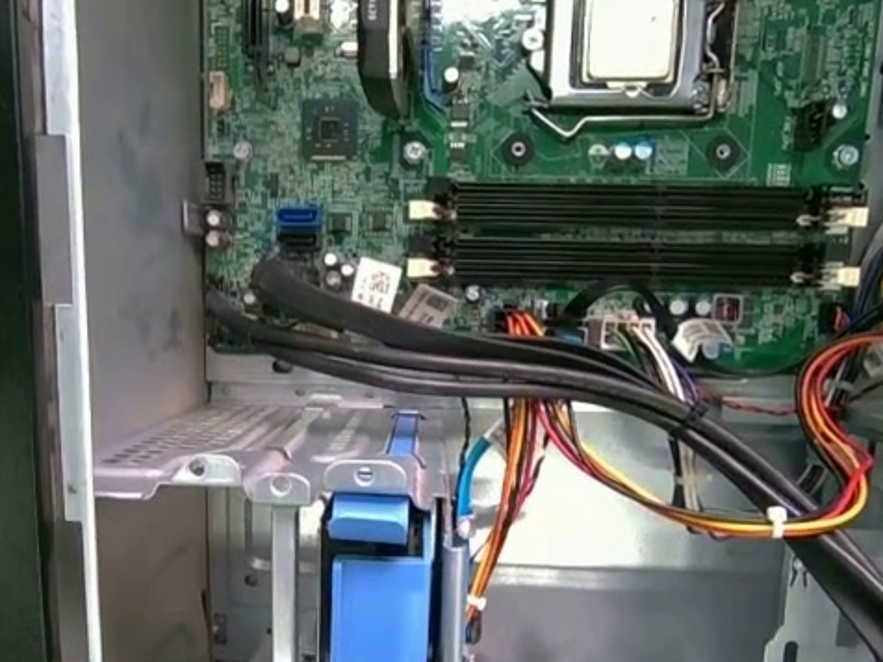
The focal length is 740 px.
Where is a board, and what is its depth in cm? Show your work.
Location: (807, 26)
Opposite edges: (206, 134), (865, 134)
Size in the image = 865 − 206 = 659 px
Actual size ≈ 24.6 cm
Depth = focal length × actual size / size in the image = 740 × 24.6 / 659 = 27.6 cm
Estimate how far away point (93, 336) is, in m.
0.208
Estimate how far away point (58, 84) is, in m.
0.139
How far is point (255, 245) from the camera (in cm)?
28.9
